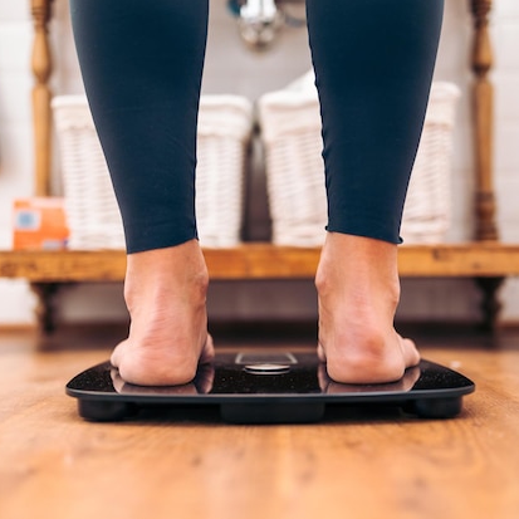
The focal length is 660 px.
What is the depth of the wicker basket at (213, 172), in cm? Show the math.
Edge pixels: (55, 127), (252, 127)
Actual span ≈ 37.0 cm
Span in pixels = 252 − 55 = 197 px
Distance from the camera = focal length × actual span ÷ span in pixels = 660 × 37.0 ÷ 197 = 124.0 cm
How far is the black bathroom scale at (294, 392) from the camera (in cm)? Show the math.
Edge pixels: (66, 387), (474, 387)
Actual span ≈ 38.1 cm
Span in pixels = 474 − 66 = 408 px
Distance from the camera = focal length × actual span ÷ span in pixels = 660 × 38.1 ÷ 408 = 61.6 cm
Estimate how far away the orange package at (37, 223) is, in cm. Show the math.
Edge pixels: (12, 223), (67, 223)
Actual span ≈ 11.0 cm
Span in pixels = 67 − 12 = 55 px
Distance from the camera = focal length × actual span ÷ span in pixels = 660 × 11.0 ÷ 55 = 132.0 cm
